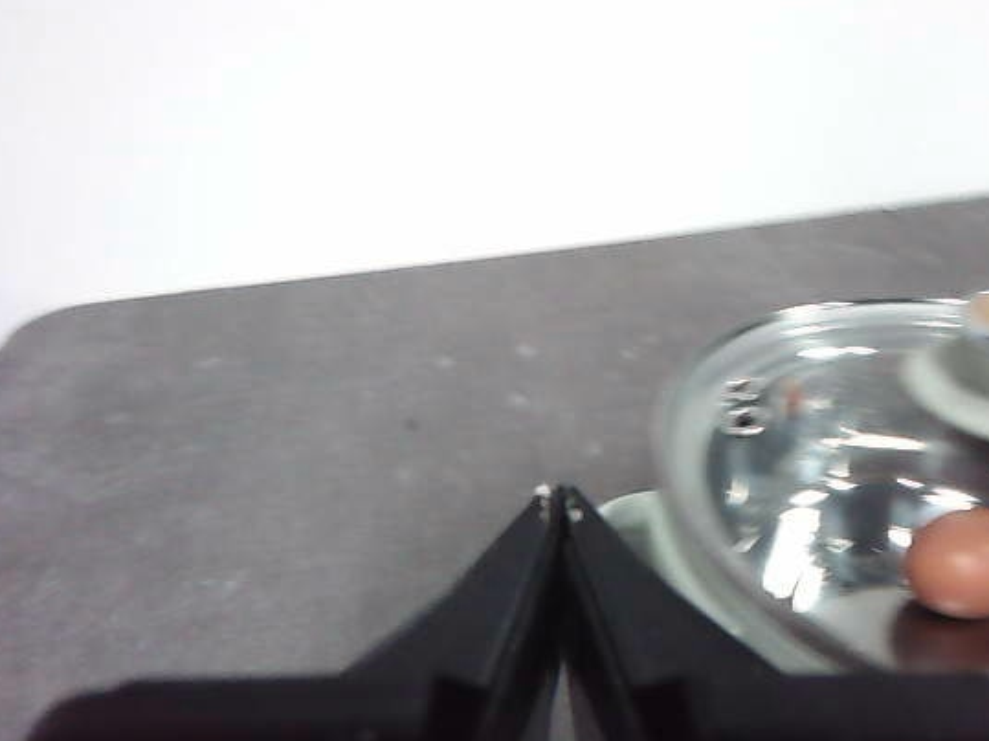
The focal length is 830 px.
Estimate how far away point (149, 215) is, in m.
0.746
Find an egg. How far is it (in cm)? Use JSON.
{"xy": [975, 565], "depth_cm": 34.1}
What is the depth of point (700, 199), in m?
0.845
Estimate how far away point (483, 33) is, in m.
0.725
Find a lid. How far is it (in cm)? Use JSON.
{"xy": [832, 428], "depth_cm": 37.9}
